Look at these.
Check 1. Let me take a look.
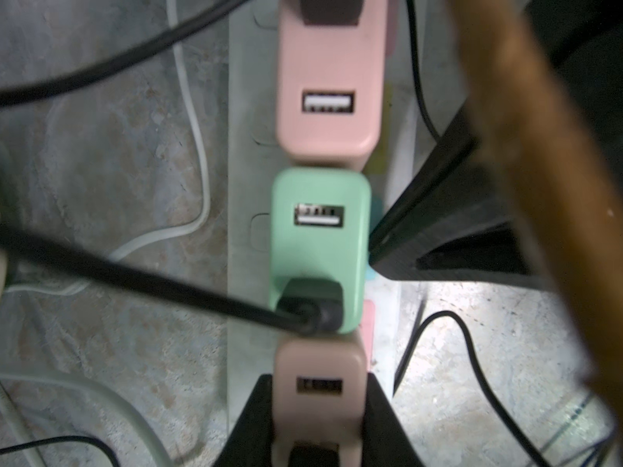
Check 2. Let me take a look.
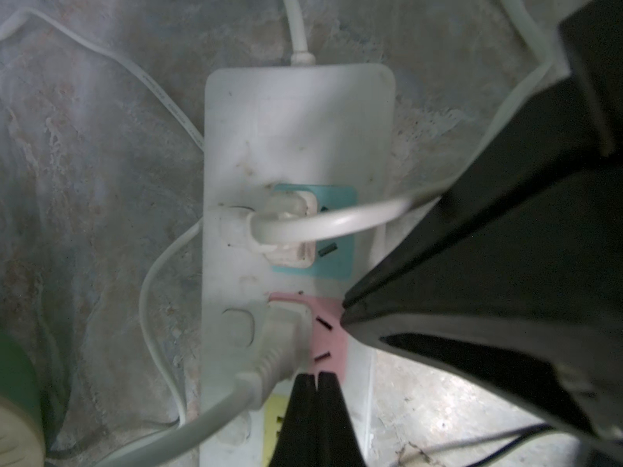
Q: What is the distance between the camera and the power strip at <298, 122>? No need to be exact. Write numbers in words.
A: Eleven centimetres.
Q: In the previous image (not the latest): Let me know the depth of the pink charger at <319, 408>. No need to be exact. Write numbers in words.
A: Seven centimetres.
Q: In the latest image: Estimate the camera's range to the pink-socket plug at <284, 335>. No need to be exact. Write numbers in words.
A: Ten centimetres.
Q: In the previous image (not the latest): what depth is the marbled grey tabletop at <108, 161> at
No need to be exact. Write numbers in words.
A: Fourteen centimetres.
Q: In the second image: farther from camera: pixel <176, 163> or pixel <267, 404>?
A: Pixel <176, 163>.
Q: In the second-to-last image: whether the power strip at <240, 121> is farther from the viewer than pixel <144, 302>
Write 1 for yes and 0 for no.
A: 0
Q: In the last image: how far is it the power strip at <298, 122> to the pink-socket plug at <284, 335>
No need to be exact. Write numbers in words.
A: Eight centimetres.
